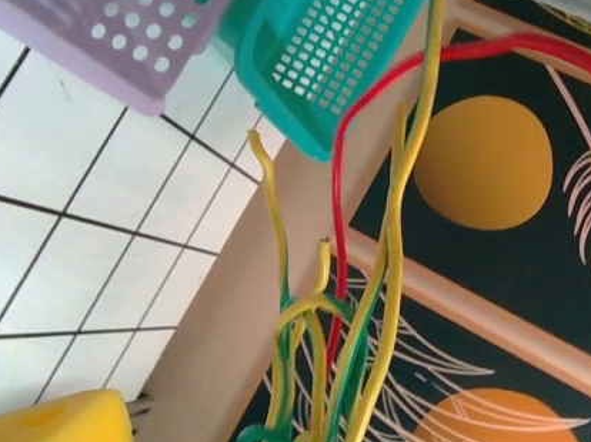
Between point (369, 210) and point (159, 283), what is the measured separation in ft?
0.908

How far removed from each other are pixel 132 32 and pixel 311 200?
1.432 ft

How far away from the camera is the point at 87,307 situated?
513 mm

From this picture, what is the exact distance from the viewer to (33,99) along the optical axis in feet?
1.154

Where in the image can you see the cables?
(331, 408)

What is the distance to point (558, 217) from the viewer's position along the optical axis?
666mm

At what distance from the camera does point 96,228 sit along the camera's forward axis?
0.467 metres

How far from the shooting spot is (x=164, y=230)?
1.842ft

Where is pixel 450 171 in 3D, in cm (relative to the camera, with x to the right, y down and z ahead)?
(20.0, -6.4, 71.1)

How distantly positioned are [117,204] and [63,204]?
0.060 m

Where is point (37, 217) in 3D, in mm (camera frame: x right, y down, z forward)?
(-174, -3, 404)

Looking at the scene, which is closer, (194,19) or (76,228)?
(194,19)

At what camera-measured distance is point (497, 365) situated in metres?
0.657

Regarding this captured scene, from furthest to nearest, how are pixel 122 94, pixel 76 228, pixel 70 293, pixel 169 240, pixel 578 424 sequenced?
pixel 578 424
pixel 169 240
pixel 70 293
pixel 76 228
pixel 122 94

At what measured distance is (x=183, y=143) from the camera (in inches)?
20.25

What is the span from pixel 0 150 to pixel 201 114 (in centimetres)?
19.7

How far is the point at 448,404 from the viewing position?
66.5 centimetres

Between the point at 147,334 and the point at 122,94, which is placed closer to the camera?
the point at 122,94
